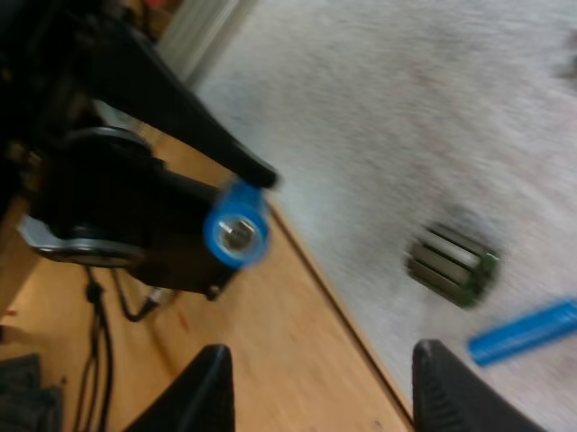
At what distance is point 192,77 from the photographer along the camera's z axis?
1.923 ft

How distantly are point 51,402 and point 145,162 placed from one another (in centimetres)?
35.2

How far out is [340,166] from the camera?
1.427 feet

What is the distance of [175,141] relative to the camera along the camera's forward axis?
0.593 meters

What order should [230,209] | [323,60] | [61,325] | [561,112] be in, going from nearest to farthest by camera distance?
[230,209], [561,112], [323,60], [61,325]

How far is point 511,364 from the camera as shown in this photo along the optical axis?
32.1 centimetres

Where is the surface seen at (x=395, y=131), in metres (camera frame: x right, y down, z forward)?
(0.074, -0.069, 0.408)

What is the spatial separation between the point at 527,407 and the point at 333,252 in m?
0.171

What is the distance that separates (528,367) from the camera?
31.4 cm

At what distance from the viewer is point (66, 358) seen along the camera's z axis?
63.9cm

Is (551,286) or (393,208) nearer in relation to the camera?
(551,286)

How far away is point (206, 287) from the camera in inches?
19.65

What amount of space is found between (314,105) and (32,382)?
46.7 centimetres

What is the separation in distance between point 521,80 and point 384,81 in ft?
0.346

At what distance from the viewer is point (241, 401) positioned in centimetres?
45.5

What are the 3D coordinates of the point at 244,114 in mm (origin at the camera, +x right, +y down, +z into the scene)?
(-48, -105, 525)

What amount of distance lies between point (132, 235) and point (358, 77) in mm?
215

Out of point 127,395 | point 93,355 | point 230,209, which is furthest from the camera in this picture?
point 93,355

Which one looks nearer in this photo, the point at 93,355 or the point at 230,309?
the point at 230,309

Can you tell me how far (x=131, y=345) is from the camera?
0.571m

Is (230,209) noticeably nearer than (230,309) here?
Yes

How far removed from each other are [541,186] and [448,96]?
9.5 cm

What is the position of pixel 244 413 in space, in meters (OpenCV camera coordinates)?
(-0.041, 0.154, 0.450)
